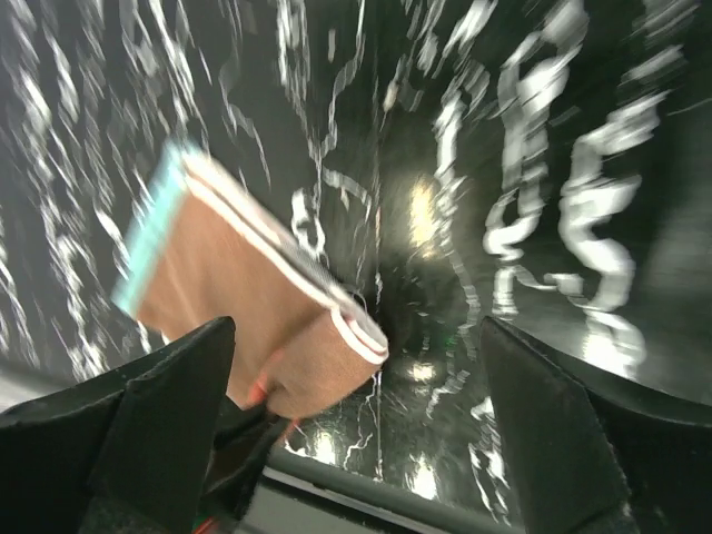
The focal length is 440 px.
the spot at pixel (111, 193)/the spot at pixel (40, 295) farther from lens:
the spot at pixel (40, 295)
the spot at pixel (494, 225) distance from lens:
23.4 cm
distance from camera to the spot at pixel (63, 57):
37.1 cm
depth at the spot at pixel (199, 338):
12.3 cm
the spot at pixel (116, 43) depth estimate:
33.8 cm
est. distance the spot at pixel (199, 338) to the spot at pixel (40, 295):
47.2 cm
